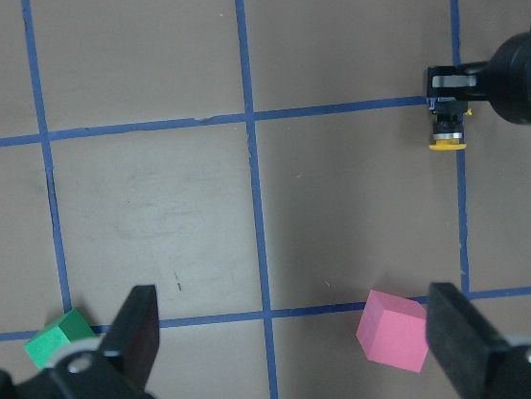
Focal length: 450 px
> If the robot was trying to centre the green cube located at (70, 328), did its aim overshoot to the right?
Yes
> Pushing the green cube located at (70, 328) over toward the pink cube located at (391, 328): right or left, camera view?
Right
